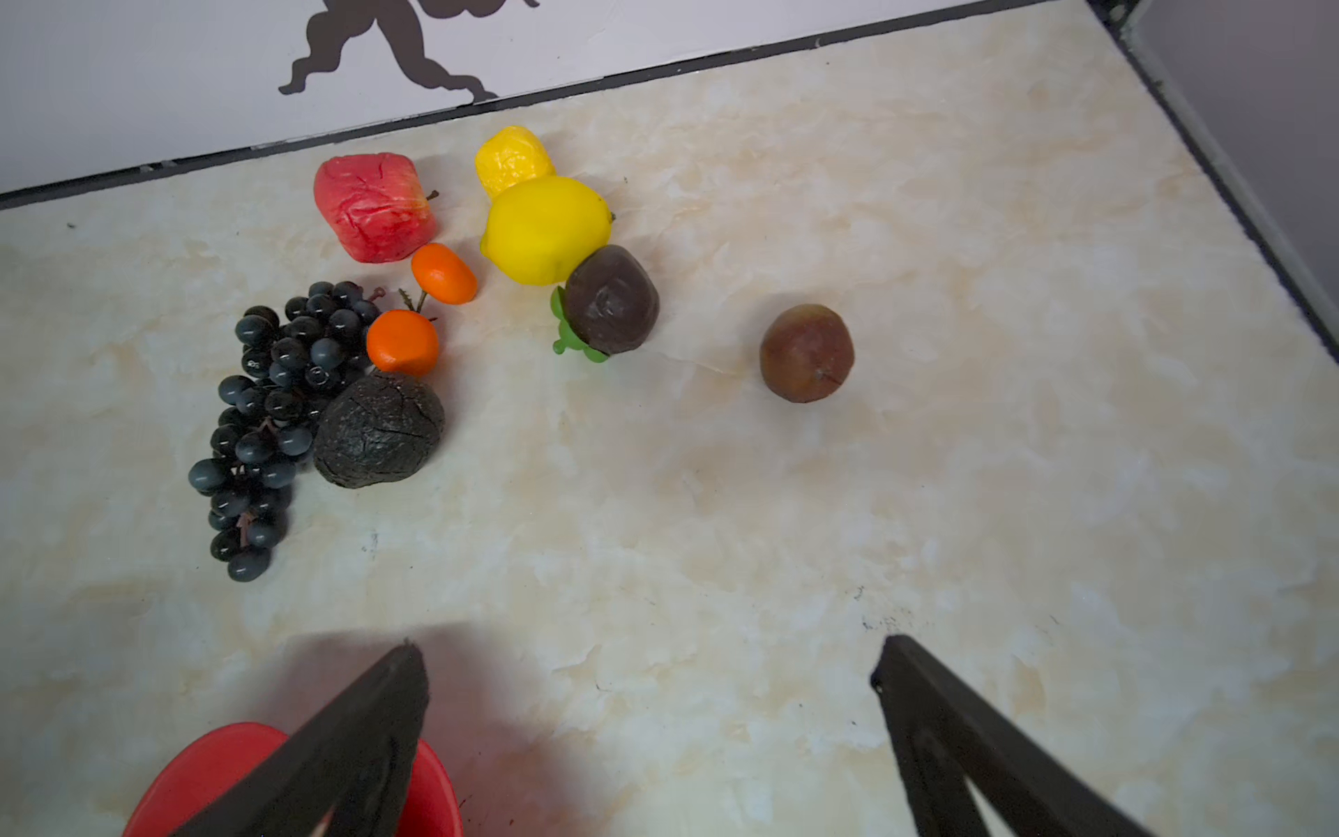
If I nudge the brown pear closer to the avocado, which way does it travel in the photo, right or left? left
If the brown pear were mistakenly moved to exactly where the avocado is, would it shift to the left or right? left
